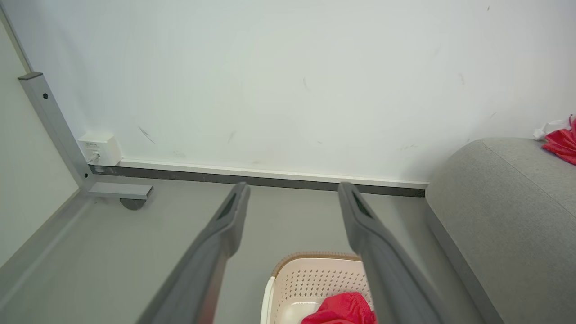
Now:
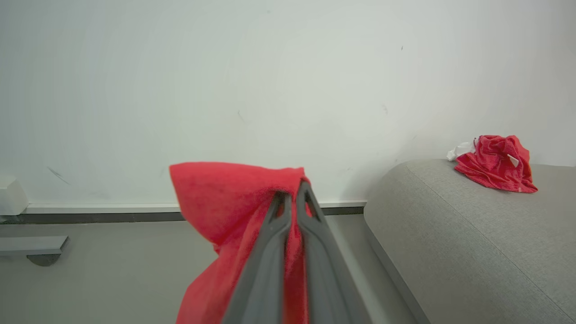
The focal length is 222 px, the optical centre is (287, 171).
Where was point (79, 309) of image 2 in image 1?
[159, 246]
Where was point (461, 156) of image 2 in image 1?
[552, 133]
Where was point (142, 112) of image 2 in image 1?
[218, 79]
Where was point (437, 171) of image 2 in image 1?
[520, 149]
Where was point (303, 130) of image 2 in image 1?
[367, 100]
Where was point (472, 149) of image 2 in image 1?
[567, 126]
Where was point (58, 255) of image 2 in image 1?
[144, 202]
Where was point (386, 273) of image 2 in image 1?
[445, 258]
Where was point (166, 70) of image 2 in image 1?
[241, 37]
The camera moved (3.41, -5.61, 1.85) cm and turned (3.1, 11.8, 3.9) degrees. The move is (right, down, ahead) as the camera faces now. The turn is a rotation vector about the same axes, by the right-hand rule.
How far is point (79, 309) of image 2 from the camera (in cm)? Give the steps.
In image 1: (159, 246)
Lens distortion: too large to triangulate
Depth by eye ≈ 47.3 cm
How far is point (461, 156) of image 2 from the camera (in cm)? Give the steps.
In image 1: (552, 133)
Lens distortion: too large to triangulate
Depth by eye ≈ 56.9 cm
